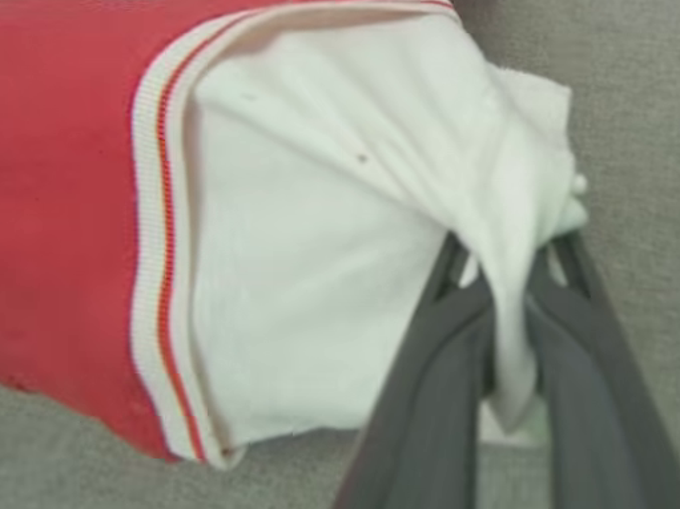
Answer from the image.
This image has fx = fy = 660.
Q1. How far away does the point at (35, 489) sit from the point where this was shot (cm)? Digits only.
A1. 19.9

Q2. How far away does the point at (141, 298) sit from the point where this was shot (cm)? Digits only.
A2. 14.6

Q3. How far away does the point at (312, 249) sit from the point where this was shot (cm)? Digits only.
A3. 12.6

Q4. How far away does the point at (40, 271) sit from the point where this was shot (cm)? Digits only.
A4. 16.3

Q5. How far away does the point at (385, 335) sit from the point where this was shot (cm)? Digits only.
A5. 12.5

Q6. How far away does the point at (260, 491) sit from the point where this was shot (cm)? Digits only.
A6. 18.1

